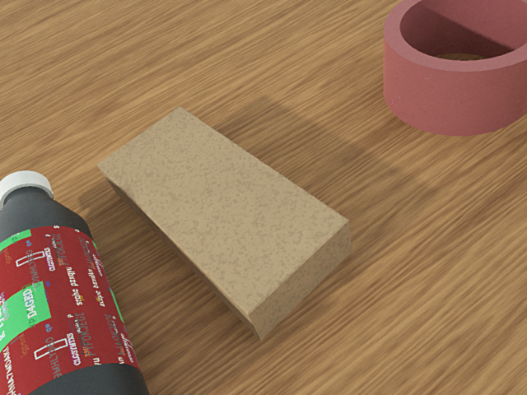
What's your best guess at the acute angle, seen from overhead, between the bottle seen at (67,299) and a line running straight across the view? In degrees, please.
61
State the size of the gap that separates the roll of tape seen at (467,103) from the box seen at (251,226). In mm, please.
97
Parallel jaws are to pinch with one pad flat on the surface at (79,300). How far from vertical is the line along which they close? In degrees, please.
44
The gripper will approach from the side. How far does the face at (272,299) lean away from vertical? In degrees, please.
1
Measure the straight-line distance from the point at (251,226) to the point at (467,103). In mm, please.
144
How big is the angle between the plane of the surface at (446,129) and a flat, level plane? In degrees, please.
90
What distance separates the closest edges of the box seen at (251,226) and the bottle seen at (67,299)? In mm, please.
27
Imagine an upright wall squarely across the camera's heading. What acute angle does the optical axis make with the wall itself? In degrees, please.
41
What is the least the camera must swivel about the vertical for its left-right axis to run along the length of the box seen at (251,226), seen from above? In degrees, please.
48
